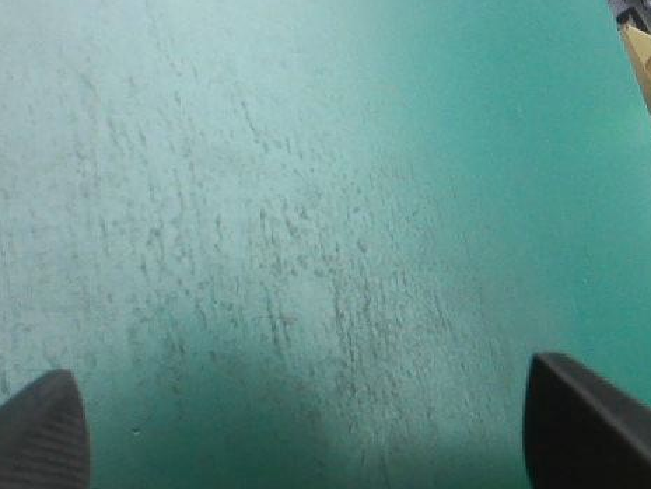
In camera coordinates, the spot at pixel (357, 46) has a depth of 512 mm.
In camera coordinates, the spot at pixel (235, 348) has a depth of 352 mm.
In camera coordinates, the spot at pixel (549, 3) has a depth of 800 mm.
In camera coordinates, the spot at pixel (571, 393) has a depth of 103 mm.
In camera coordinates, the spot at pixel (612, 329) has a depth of 640 mm.
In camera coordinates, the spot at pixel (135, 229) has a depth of 333 mm.
